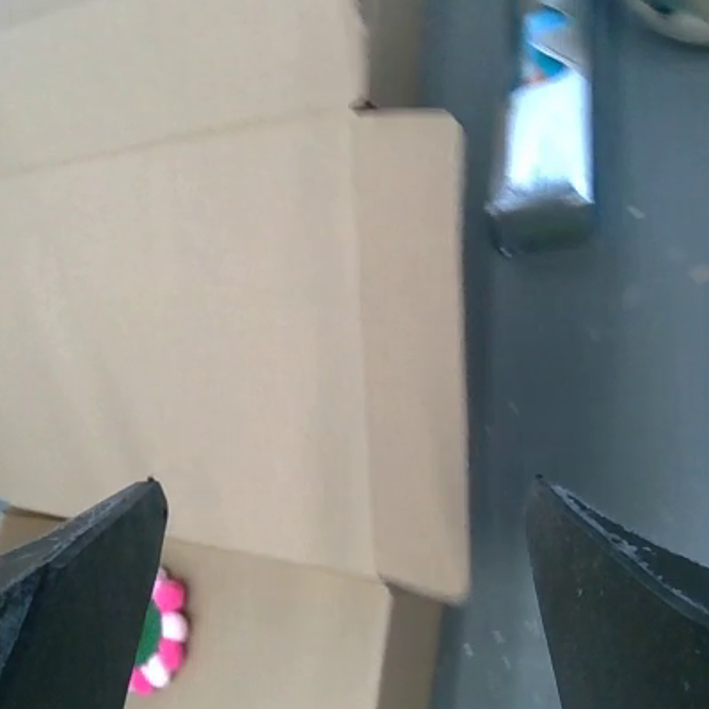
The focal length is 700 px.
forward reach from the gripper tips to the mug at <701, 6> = 9.1 inches
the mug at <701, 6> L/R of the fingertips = right
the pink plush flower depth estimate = 15.1 inches
